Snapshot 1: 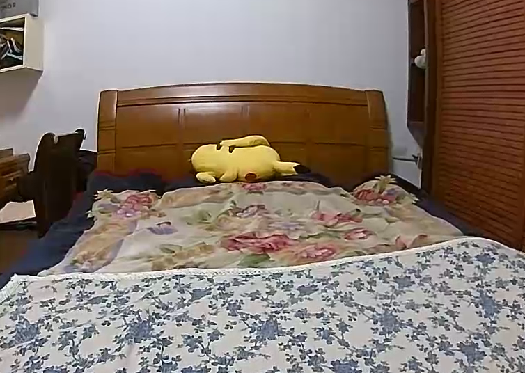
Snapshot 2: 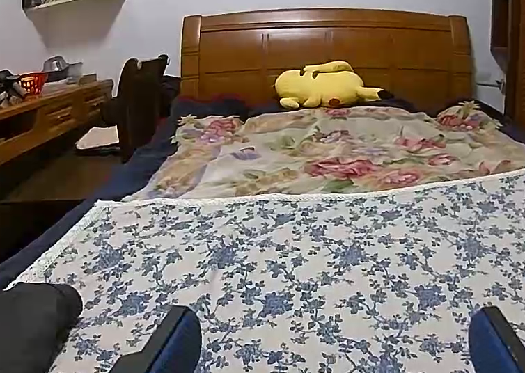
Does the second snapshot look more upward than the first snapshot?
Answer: No.
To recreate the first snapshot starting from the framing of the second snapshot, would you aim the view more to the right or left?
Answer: Right.
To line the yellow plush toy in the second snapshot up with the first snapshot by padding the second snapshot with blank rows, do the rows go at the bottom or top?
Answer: Top.
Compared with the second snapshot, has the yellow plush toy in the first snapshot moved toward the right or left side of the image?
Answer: Left.
